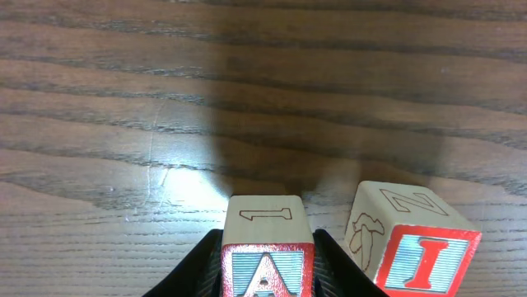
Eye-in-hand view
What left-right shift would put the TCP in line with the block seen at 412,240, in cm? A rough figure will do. Right by 5 cm.
